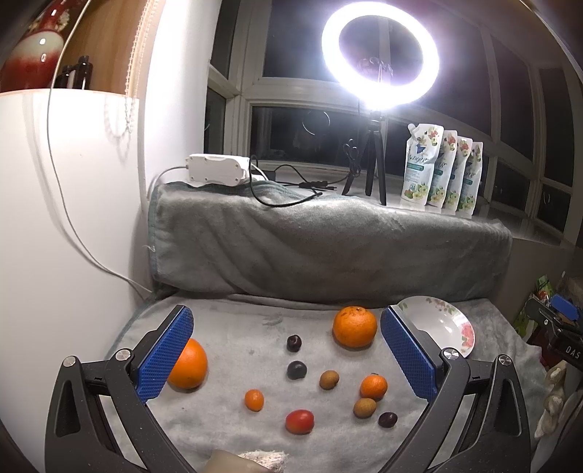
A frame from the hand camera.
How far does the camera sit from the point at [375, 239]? 35.2 cm
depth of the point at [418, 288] 40.2 cm
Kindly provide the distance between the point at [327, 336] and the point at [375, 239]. 18.0 cm
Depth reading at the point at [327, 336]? 34.8 cm
